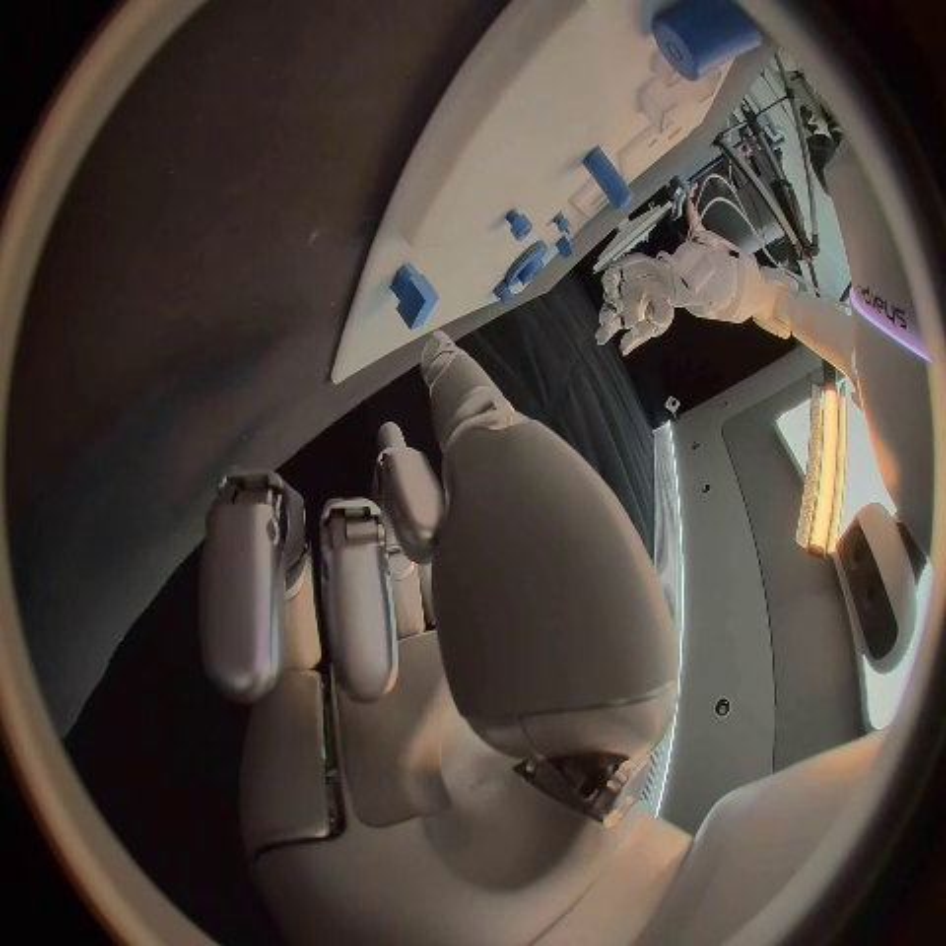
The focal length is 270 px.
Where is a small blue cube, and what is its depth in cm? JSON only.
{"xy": [410, 294], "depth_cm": 13.8}
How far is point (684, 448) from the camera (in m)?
2.144
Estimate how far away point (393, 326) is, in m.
0.197
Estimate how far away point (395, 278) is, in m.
0.140
